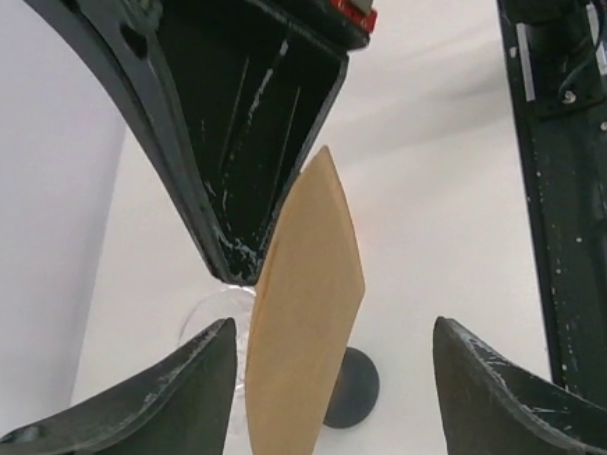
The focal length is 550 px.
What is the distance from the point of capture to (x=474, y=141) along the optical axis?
642 millimetres

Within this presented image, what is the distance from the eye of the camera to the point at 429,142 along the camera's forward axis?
26.66 inches

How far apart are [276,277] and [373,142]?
1.865 ft

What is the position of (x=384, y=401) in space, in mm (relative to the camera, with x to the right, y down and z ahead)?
(87, 186, 566)

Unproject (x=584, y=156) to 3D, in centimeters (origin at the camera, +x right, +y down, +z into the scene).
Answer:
(29.6, -7.5, 55.8)

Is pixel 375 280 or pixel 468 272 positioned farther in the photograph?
pixel 375 280

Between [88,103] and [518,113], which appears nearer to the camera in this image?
[518,113]

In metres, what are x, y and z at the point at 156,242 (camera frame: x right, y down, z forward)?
(-0.233, 0.026, 0.886)

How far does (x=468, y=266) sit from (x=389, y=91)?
0.290 meters

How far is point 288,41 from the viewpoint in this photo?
0.166 meters

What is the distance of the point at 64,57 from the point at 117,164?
0.202 meters

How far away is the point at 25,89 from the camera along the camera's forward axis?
0.930m

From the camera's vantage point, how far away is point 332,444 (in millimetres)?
577

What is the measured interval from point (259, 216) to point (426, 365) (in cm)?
43.3

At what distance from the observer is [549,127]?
23.39 inches

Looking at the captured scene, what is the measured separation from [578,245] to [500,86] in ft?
0.758

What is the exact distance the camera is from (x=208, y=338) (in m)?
0.129

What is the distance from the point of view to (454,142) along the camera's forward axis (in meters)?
0.656

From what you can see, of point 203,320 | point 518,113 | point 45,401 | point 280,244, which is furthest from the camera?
point 45,401

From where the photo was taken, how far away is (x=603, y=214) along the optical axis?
52.1 cm

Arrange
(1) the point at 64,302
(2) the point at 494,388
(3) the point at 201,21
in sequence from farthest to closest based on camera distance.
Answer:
(1) the point at 64,302
(3) the point at 201,21
(2) the point at 494,388

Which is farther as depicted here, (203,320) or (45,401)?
(45,401)

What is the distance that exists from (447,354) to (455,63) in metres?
0.647
